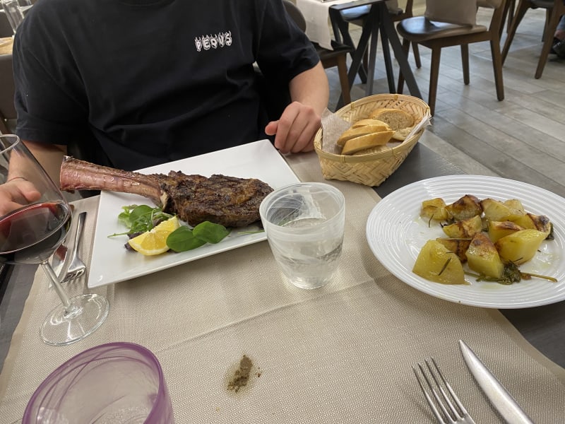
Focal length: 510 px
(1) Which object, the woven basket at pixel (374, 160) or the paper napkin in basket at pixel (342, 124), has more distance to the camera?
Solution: paper napkin in basket
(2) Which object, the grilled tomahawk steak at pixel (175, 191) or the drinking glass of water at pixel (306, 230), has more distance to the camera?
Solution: grilled tomahawk steak
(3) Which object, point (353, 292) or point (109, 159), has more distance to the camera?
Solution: point (109, 159)
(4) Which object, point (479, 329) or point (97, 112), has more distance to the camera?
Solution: point (97, 112)
